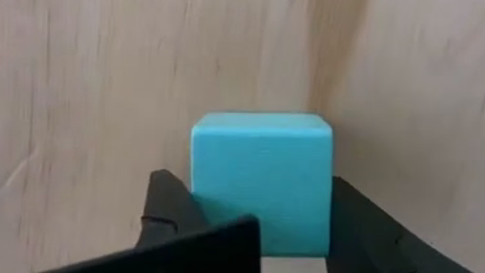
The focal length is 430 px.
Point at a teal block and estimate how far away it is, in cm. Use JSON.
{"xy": [260, 151], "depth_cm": 8.9}
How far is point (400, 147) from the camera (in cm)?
12.1
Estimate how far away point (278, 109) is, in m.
0.118
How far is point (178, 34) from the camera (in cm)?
11.3
